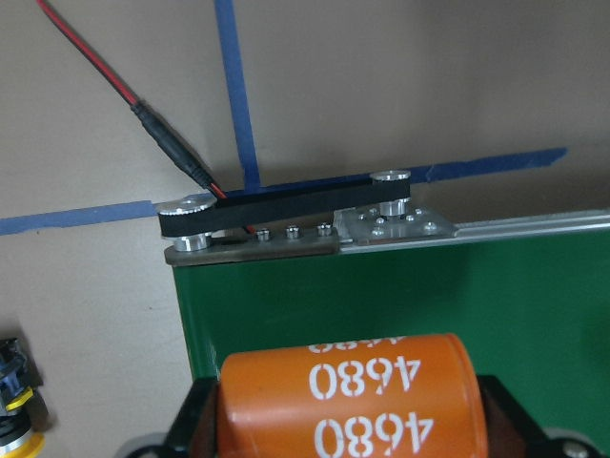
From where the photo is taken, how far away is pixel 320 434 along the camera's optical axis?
127 millimetres

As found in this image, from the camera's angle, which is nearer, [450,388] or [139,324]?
[450,388]

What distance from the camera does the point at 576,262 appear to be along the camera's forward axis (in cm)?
20.6

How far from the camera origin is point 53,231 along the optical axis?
27.0 centimetres

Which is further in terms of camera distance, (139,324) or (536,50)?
(139,324)

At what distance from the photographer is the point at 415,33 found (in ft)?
0.80

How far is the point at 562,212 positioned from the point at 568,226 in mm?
80

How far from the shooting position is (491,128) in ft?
0.85

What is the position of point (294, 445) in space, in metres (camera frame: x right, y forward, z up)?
(-0.004, 0.127, -0.062)

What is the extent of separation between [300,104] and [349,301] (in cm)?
11.7

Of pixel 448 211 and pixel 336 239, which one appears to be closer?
pixel 336 239

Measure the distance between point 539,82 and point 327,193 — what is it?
0.15 m

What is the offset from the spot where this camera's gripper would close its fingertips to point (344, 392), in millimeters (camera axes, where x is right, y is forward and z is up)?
(-2, -30, 10)

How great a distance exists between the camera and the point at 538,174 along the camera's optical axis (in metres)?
0.27

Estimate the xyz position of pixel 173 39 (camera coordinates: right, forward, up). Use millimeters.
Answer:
(-74, 243, 105)

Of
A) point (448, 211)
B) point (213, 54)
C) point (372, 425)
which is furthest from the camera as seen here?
point (448, 211)

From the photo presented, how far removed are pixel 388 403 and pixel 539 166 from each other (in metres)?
0.20

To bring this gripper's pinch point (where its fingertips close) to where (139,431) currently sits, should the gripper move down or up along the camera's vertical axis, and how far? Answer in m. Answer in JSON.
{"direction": "down", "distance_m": 0.083}

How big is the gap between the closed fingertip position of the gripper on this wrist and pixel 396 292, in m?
0.06

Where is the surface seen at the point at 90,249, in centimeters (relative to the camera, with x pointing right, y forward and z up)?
(-13.5, 27.4, -1.2)

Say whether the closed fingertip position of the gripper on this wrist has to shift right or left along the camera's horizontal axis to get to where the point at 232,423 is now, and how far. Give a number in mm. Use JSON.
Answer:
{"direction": "left", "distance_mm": 35}

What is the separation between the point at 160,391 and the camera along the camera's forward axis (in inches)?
11.83

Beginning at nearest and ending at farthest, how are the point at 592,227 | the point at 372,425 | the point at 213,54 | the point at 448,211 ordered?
the point at 372,425 < the point at 592,227 < the point at 213,54 < the point at 448,211

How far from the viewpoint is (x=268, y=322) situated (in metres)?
0.21

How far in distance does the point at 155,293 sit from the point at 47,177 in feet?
0.31

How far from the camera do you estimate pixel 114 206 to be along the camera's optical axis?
26.7 cm

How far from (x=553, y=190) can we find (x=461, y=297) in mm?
112
